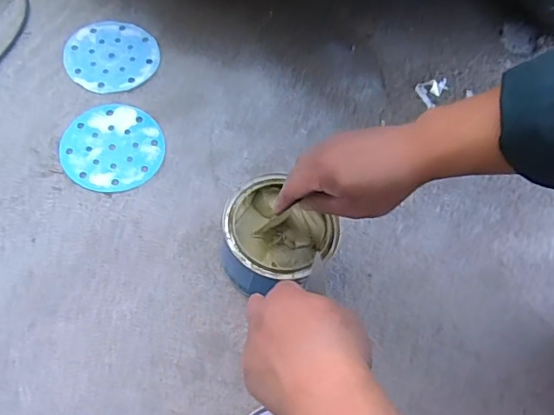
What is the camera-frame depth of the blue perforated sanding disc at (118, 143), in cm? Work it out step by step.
Edges: (58, 148), (166, 148)
Physical size across the view ≈ 15.2 cm
Size in pixels = 166 - 58 = 108 px
Focal length ≈ 490 px
Distance = focal length × physical size / size in pixels = 490 × 15.2 / 108 = 69.0 cm
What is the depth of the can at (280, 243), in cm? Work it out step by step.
Edges: (266, 176), (266, 293)
Physical size across the view ≈ 14.3 cm
Size in pixels = 293 - 176 = 117 px
Distance = focal length × physical size / size in pixels = 490 × 14.3 / 117 = 59.9 cm
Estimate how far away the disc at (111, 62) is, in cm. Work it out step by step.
Edges: (62, 56), (160, 56)
Physical size across the view ≈ 15.2 cm
Size in pixels = 160 - 62 = 98 px
Distance = focal length × physical size / size in pixels = 490 × 15.2 / 98 = 76.0 cm
